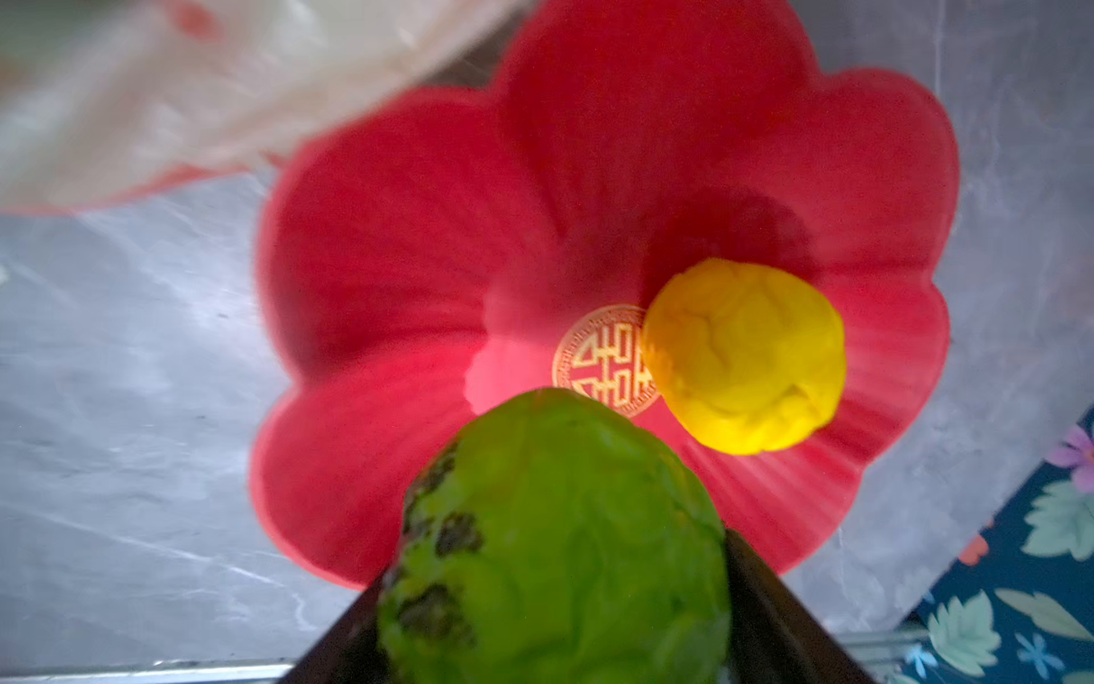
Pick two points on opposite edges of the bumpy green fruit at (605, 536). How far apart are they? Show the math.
Real size ≈ 5.8 cm
Endpoints: (401, 536), (725, 536)
Size in pixels = 725 − 401 = 324 px
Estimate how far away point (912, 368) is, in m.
0.164
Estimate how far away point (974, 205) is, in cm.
19.6
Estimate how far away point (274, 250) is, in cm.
9.0
